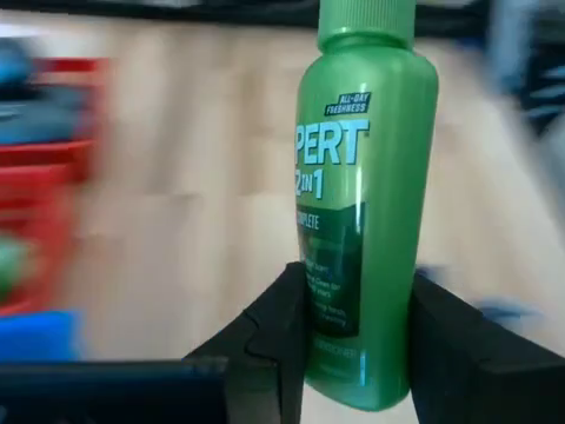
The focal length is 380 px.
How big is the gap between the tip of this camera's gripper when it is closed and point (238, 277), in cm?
21.3

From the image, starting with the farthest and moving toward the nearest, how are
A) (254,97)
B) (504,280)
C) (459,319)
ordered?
1. (254,97)
2. (504,280)
3. (459,319)

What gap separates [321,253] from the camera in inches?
3.37

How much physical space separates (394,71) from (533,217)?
0.35 meters

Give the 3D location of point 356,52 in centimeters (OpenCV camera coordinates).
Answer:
(1.6, -3.4, 8.0)

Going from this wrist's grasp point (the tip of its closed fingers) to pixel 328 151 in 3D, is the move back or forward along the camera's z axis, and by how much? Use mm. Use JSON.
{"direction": "back", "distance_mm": 26}

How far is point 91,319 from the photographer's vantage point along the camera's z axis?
0.29 metres

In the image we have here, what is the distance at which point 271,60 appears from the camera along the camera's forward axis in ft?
1.51

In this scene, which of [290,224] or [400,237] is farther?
[290,224]

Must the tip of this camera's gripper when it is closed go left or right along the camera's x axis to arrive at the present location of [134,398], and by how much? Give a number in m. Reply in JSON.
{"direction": "left", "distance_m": 0.034}

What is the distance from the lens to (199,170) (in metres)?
0.37

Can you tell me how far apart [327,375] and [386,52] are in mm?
73

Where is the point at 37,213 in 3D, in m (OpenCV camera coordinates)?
(-0.200, 0.002, 0.328)

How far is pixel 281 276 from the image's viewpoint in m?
0.10

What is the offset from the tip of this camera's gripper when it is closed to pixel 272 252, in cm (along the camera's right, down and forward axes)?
(-2.8, 1.4, 21.5)

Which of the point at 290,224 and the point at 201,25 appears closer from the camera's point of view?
the point at 290,224

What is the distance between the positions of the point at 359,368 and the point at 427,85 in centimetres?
6.3

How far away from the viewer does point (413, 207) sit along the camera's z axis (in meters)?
0.08

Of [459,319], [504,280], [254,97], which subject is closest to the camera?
[459,319]

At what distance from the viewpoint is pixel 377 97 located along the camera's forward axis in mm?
77

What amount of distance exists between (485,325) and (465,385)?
13 mm

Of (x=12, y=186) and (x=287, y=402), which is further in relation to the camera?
(x=12, y=186)

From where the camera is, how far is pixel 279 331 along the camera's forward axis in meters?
0.07

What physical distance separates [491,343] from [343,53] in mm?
64

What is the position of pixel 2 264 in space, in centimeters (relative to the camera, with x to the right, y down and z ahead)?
(-20.0, 3.8, 29.0)

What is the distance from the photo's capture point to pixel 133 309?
0.30m
